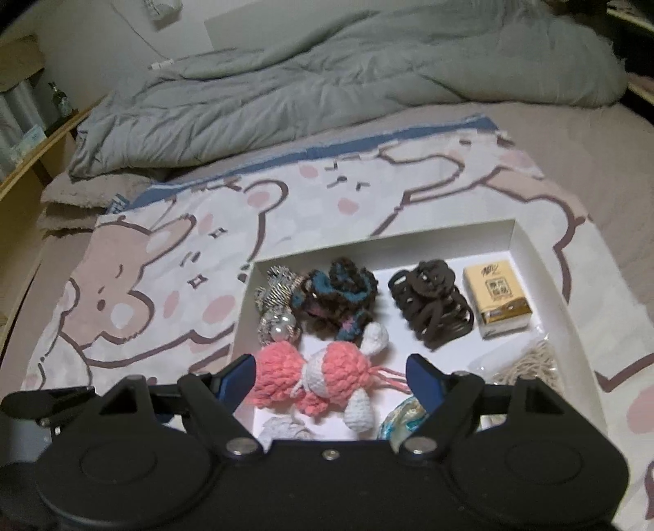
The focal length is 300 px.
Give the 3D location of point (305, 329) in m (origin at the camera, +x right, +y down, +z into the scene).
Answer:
(-0.031, 0.049, 0.327)

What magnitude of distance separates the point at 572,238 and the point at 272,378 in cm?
38.5

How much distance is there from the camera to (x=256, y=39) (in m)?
0.848

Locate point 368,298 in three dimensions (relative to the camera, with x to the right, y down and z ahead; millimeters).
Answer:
(33, 13, 289)

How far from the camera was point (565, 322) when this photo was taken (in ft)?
0.711

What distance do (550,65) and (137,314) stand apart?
1149mm

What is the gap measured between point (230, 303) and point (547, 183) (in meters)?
0.488

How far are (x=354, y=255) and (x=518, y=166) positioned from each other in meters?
0.330

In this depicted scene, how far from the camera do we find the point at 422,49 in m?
0.604

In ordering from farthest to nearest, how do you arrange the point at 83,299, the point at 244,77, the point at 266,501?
the point at 244,77 → the point at 83,299 → the point at 266,501

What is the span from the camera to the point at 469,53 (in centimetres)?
58.9

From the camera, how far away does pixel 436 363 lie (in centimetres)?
26.7

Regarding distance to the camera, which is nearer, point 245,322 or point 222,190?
point 245,322

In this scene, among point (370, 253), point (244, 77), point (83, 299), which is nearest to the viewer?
point (370, 253)

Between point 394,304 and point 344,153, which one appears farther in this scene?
point 344,153

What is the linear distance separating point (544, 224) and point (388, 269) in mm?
223

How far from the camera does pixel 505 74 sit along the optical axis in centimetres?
56.0

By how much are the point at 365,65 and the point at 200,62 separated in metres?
0.603

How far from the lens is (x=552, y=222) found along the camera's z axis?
0.319m

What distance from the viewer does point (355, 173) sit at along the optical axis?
497 mm

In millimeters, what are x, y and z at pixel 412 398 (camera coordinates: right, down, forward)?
(63, 92, 228)

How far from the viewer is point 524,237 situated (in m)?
0.285
